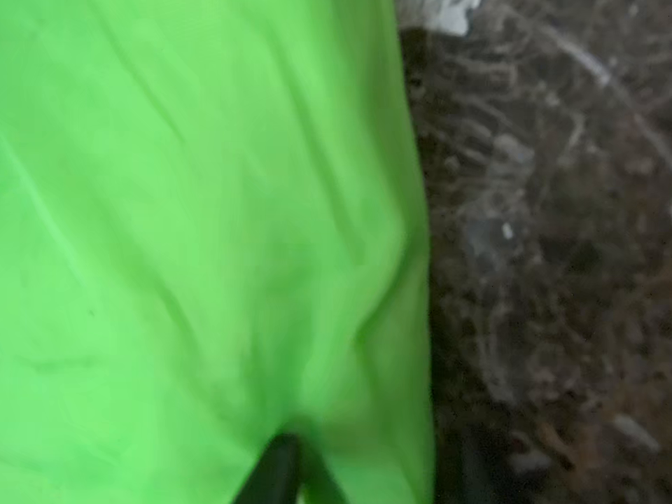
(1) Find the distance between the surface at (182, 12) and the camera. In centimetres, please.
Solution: Close to 8.5 centimetres.
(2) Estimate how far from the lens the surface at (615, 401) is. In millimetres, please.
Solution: Estimated at 85 millimetres.
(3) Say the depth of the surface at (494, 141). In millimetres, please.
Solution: It's roughly 83 millimetres from the lens.
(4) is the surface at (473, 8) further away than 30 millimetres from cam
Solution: yes
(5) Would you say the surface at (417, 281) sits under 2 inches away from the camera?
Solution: no
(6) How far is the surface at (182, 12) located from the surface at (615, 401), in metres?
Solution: About 0.103 metres, straight-line.
